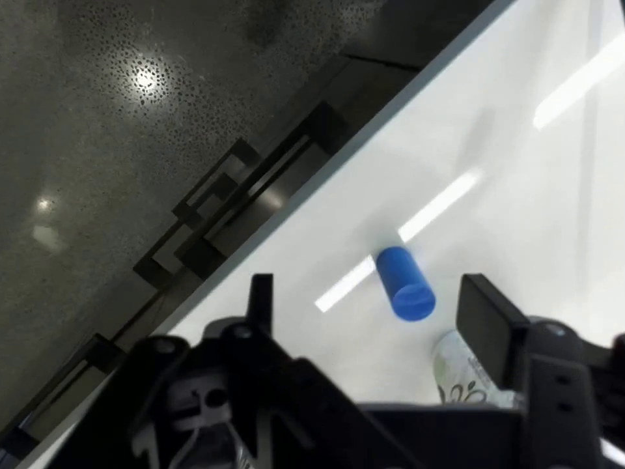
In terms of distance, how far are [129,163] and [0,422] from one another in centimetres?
96.6

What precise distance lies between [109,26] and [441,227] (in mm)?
975

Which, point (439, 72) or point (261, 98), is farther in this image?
point (261, 98)

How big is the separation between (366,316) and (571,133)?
0.20 m

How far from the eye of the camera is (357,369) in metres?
0.41

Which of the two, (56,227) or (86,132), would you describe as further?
(56,227)

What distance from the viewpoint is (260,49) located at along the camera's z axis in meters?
1.07

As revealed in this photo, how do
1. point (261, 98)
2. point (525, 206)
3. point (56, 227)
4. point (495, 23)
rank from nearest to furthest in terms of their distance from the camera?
point (495, 23) < point (525, 206) < point (261, 98) < point (56, 227)

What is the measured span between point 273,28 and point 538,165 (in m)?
0.85

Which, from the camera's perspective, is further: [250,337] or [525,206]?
[525,206]

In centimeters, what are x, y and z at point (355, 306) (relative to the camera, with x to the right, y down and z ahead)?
(3.4, 5.7, 38.2)

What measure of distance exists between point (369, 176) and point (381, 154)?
1.8 cm

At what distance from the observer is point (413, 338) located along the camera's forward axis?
39.7 centimetres

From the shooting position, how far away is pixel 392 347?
0.40 meters

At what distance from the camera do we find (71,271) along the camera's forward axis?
1.24 m

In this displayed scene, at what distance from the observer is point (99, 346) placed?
51.6 centimetres

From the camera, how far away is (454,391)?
0.34 m

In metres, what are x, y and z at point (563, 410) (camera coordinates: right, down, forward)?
(0.045, 0.032, 0.089)

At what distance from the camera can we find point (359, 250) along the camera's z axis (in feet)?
1.20

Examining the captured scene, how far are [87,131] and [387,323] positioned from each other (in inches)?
38.92

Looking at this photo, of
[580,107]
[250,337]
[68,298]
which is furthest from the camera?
[68,298]

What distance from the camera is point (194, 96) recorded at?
1.10 m

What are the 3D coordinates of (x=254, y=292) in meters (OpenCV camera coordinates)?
(-0.018, 0.018, 0.147)
